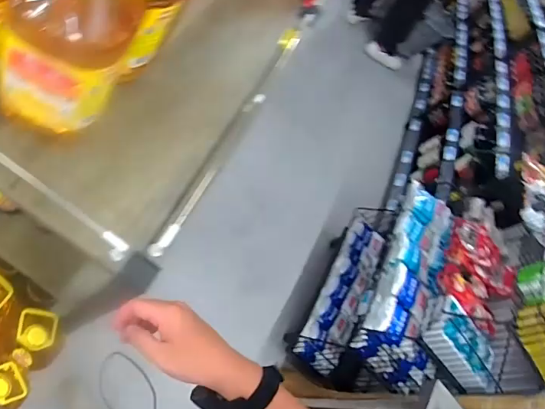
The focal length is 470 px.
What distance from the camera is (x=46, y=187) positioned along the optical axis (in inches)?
22.13

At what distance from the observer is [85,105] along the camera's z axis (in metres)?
0.553

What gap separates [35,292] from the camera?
109.7 cm

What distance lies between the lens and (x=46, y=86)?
50.2 centimetres

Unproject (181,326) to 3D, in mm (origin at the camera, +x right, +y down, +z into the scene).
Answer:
(-89, 122, 454)

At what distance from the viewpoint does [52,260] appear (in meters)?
0.905

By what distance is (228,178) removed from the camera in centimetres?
182.7

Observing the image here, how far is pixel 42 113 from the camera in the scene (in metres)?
0.553

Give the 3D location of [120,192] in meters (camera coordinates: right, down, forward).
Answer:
(-0.218, -0.018, 0.653)

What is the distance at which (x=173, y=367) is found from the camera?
0.436m

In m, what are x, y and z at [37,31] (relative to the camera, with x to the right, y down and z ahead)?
(-0.239, -0.199, 0.446)

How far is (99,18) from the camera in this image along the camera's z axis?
1.492 ft
